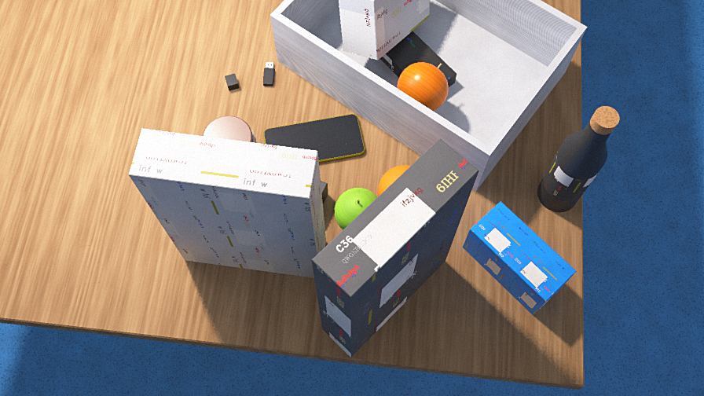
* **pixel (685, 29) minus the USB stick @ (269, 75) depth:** 92 centimetres
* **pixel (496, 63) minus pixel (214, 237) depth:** 24 centimetres
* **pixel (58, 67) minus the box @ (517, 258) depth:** 20 centimetres
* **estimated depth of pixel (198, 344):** 103 centimetres
